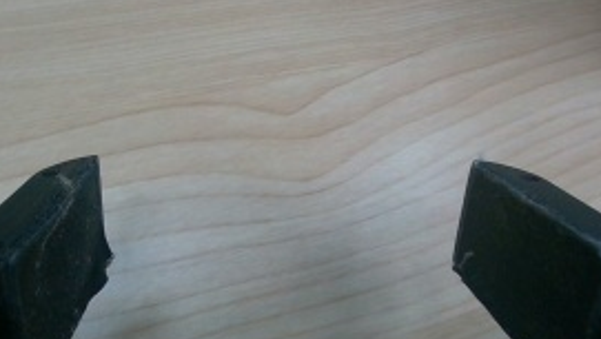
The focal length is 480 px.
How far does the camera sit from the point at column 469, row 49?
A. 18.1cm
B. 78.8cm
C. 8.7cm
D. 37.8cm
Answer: A.
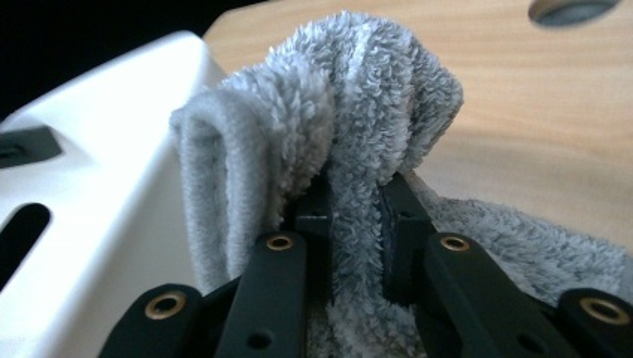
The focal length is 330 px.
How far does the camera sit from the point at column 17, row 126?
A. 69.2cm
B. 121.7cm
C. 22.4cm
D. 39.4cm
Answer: C.
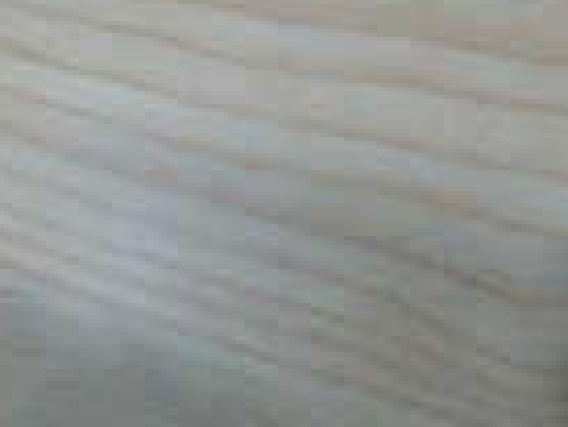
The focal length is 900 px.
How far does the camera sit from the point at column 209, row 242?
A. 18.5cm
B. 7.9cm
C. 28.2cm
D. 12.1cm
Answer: D.
